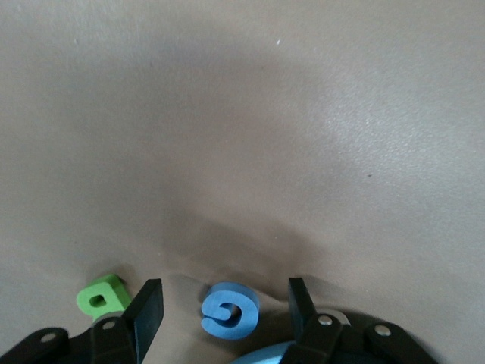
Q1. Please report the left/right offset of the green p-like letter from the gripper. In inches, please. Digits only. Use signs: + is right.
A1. -2.6

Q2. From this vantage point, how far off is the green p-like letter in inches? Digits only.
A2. 6.3

